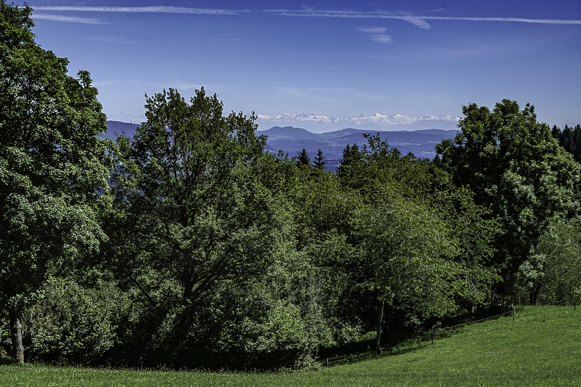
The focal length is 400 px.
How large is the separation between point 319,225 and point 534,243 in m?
20.4

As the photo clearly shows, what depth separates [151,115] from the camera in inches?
1053

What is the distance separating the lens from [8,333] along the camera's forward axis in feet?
77.0

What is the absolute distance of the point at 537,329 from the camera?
3176 cm

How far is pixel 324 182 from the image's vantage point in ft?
145

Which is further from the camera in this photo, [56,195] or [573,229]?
[573,229]

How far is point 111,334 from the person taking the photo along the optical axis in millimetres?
24181

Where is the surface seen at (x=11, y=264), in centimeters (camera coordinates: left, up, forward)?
(1236, -314, 1787)

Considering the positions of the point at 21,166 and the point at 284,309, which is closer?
the point at 21,166

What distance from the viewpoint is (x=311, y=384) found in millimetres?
17571

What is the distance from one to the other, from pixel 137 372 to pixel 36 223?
815 cm

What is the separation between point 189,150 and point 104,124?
6441 mm

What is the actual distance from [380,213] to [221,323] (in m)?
15.4

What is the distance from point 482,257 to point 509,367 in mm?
15713

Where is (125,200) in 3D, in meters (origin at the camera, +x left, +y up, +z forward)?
(10.79, -0.48, 26.31)

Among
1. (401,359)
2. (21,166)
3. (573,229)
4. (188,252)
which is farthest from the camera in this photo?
(573,229)

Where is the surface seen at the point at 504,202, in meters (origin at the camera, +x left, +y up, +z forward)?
(-19.26, -0.83, 36.11)

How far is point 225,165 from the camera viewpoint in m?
26.7

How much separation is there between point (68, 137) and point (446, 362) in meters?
26.3

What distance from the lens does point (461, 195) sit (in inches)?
1442

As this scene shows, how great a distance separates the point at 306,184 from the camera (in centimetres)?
4187

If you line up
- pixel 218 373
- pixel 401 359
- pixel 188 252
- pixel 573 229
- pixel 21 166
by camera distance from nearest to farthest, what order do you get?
pixel 21 166 → pixel 218 373 → pixel 188 252 → pixel 401 359 → pixel 573 229

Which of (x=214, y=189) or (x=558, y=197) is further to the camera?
(x=558, y=197)
